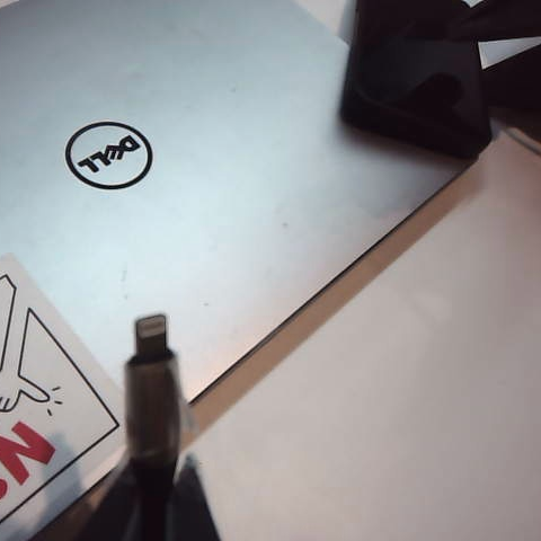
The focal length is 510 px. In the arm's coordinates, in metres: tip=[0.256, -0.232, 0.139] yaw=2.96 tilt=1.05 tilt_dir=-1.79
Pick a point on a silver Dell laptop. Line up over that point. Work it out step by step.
Silver Dell laptop: at (122, 169)
Where the gripper would land: (157, 524)
Gap right in the image ≈ -0.028 m
Gap up in the image ≈ 0.147 m
Image right, in the arm's axes = (cos(yaw), sin(yaw)) = (cos(2.96), sin(2.96)) = (-0.984, 0.181)
Image up, in the arm's axes = (-sin(yaw), cos(yaw)) = (-0.181, -0.984)
Move = gap right × image right + gap up × image up = -0.028 × (-0.984, 0.181) + 0.147 × (-0.181, -0.984) = (0.001, -0.150) m
New position = tip + move = (0.256, -0.232) + (0.001, -0.150) = (0.257, -0.382) m
Length of the move = √(0.001² + (-0.150)²) = 0.150 m
Lined up already (within 0.02 m)? 0.150 ≥ 0.02, so no
